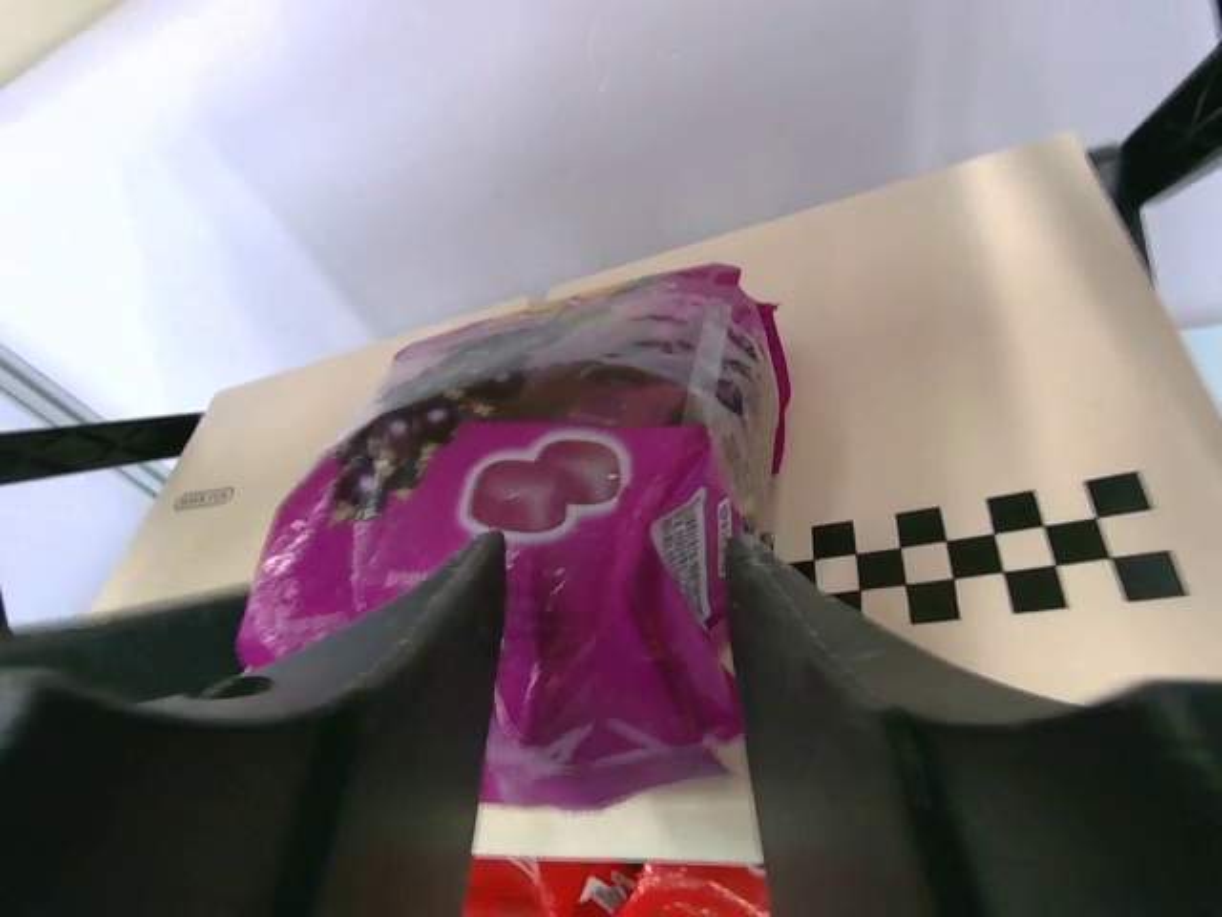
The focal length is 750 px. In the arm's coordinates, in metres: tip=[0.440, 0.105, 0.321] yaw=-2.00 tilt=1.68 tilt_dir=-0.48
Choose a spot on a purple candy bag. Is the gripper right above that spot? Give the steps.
Purple candy bag: at (600, 428)
Where the gripper would land: (625, 555)
Gap right in the picture ≈ -0.003 m
Gap up in the picture ≈ 0.033 m
Picture right, in the arm's axes = (cos(yaw), sin(yaw)) = (cos(-2.00), sin(-2.00)) = (-0.416, -0.909)
Picture up, in the arm's axes = (-sin(yaw), cos(yaw)) = (0.909, -0.416)
Move = gap right * picture right + gap up * picture up = -0.003 * (-0.416, -0.909) + 0.033 * (0.909, -0.416) = (0.031, -0.011) m
New position = tip + move = (0.440, 0.105) + (0.031, -0.011) = (0.471, 0.094) m
Length of the move = sqrt(0.031^2 + (-0.011)^2) = 0.033 m
Lined up (within 0.02 m)? 0.033 >= 0.02, so no
